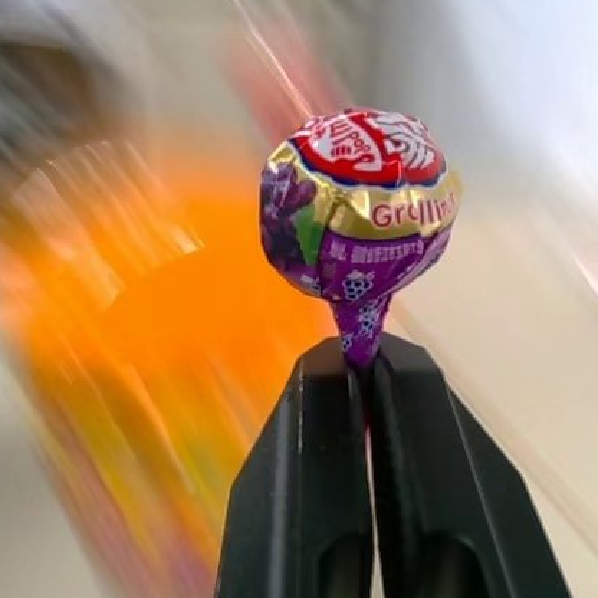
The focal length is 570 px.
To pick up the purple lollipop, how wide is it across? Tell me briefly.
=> The width across the purple lollipop works out to 2.8cm.
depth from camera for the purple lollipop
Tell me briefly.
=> The purple lollipop sits 7.1cm from the camera.
